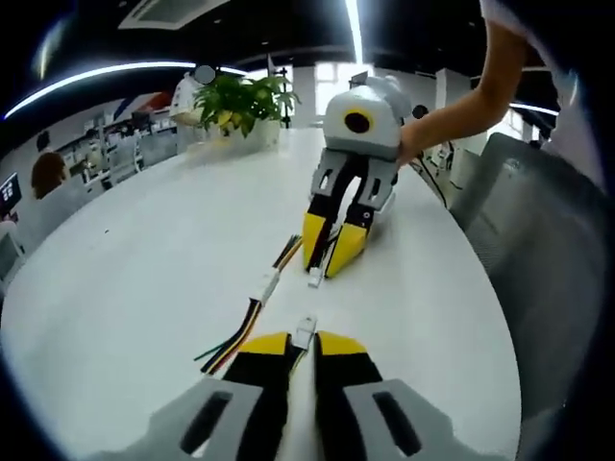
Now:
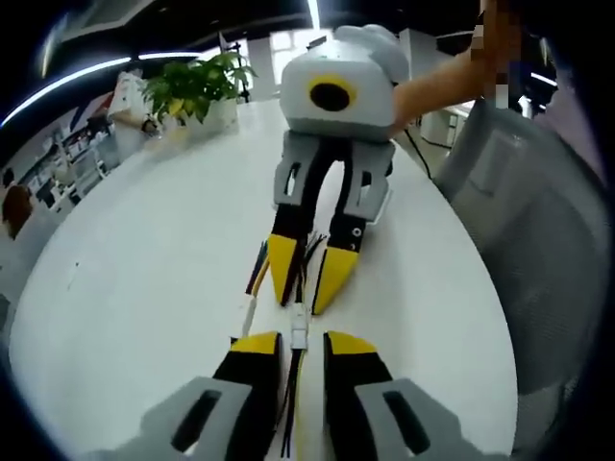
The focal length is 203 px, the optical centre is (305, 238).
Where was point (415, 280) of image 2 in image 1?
[420, 280]
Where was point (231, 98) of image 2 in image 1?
[274, 119]
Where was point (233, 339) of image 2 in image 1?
[252, 300]
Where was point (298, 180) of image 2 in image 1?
[330, 180]
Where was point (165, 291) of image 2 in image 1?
[196, 259]
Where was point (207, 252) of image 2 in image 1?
[241, 236]
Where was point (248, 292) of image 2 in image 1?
[274, 266]
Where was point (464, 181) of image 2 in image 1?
[476, 213]
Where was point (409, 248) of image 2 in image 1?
[418, 256]
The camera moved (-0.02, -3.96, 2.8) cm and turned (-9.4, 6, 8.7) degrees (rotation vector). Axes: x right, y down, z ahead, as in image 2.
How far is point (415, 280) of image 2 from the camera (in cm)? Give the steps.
Same point in image 1: (420, 280)
Lens distortion: too large to triangulate
Depth ≈ 14.8 cm
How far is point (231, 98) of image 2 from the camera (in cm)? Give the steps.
Same point in image 1: (274, 119)
Lens distortion: too large to triangulate
Depth ≈ 52.1 cm
